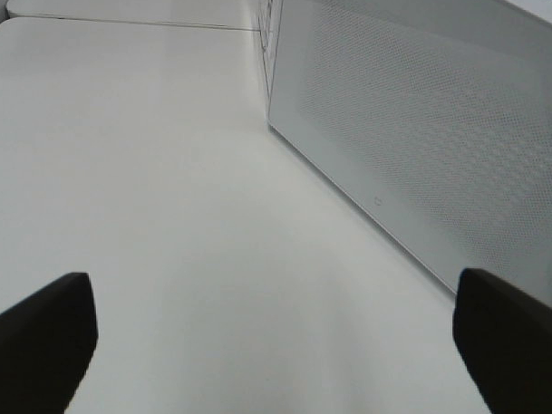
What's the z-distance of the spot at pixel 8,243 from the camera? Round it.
~40 cm
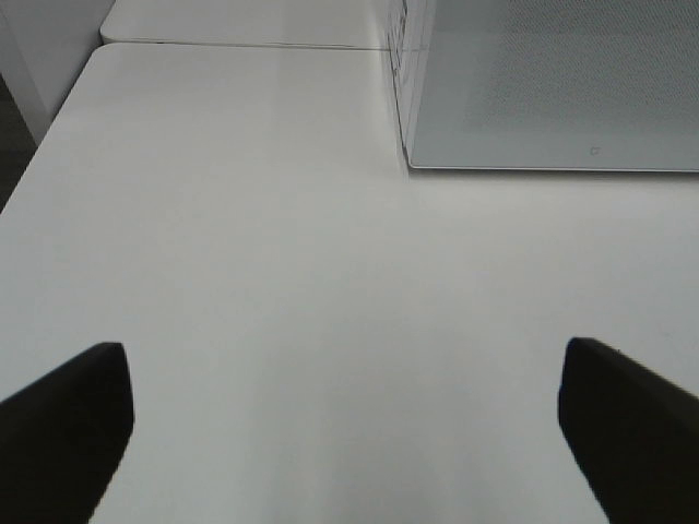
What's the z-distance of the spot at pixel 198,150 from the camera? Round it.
~54 cm
